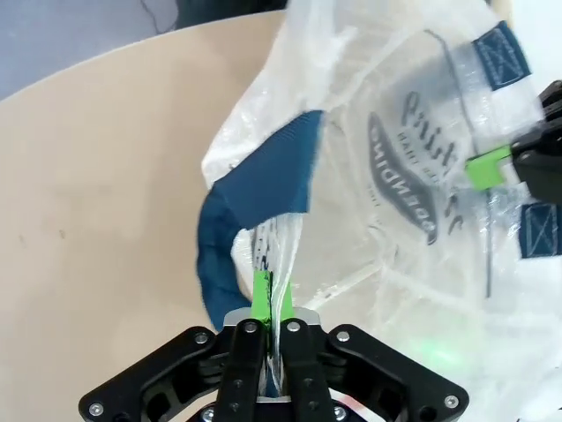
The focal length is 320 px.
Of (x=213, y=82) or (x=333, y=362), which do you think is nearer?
(x=333, y=362)

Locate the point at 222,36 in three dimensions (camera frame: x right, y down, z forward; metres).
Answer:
(-0.079, -0.238, 0.388)

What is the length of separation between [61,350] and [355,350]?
38.8 cm

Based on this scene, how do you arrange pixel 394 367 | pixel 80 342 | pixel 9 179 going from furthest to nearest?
pixel 80 342 → pixel 9 179 → pixel 394 367

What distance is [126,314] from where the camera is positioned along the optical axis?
1.130ft

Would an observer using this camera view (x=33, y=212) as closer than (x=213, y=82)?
Yes

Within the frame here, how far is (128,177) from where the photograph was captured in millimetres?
347

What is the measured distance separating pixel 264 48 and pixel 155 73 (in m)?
0.155

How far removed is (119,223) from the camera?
1.124ft

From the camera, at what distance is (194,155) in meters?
0.378

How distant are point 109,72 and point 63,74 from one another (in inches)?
2.47

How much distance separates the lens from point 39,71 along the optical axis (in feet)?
3.038

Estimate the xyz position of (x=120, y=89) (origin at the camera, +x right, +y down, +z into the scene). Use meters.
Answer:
(-0.197, -0.149, 0.339)

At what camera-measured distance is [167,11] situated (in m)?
1.116

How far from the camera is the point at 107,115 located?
0.334 metres

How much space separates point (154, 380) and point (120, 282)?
30.2 cm

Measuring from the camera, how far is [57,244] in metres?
0.312
